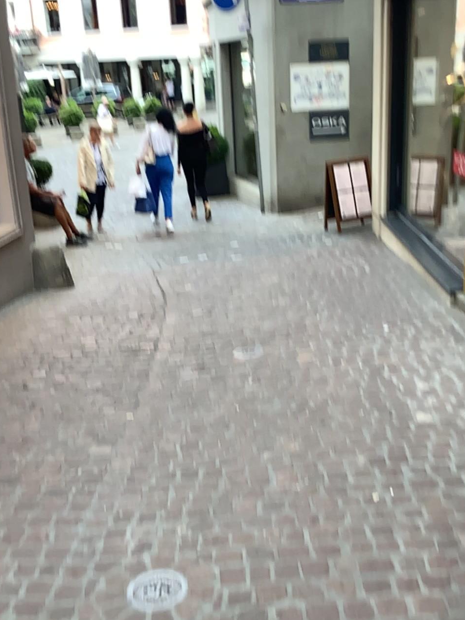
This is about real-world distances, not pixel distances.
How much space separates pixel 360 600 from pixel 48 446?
6.18 feet

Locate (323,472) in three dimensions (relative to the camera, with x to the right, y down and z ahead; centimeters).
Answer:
(39, 70, 331)

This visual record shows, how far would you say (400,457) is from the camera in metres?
3.40

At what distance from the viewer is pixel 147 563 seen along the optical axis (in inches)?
107

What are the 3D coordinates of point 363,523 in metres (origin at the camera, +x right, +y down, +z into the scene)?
(0.49, 0.80, 2.87)

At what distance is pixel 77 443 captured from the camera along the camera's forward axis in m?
3.80

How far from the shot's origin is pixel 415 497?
303 centimetres

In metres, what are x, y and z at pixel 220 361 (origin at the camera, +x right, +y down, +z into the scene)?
(-0.07, 0.33, 4.92)

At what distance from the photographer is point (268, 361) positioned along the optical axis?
485 cm

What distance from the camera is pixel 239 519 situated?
2.97 meters

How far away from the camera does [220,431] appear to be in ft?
12.6

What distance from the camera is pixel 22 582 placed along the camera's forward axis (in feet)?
8.75

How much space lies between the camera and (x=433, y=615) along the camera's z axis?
2.32 metres
